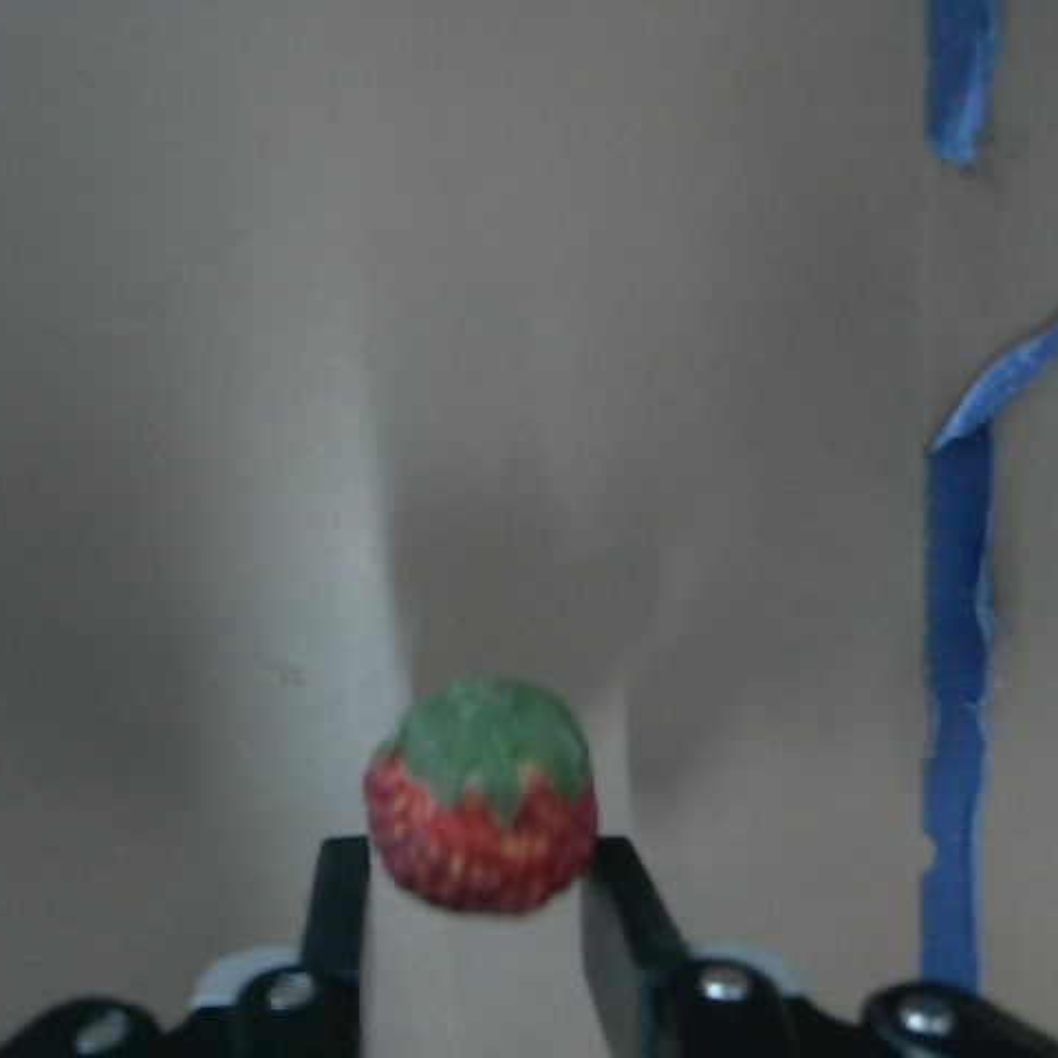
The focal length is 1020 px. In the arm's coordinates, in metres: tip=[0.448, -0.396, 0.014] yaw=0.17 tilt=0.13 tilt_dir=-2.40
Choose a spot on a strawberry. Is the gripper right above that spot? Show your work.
Strawberry: pixel (479, 796)
Spot straight below the gripper: (480, 843)
Gap right in the image ~ 0.002 m
Gap up in the image ~ 0.023 m
Image right, in the arm's axes = (cos(yaw), sin(yaw)) = (cos(0.17), sin(0.17)) = (0.986, 0.169)
Image up, in the arm's axes = (-sin(yaw), cos(yaw)) = (-0.169, 0.986)
Move = gap right * image right + gap up * image up = 0.002 * (0.986, 0.169) + 0.023 * (-0.169, 0.986) = (-0.002, 0.023) m
Goal = tip + move = (0.448, -0.396) + (-0.002, 0.023) = (0.446, -0.373) m
Length of the move = sqrt((-0.002)**2 + 0.023**2) = 0.023 m
Lined up (within 0.02 m)? 0.023 >= 0.02, so no
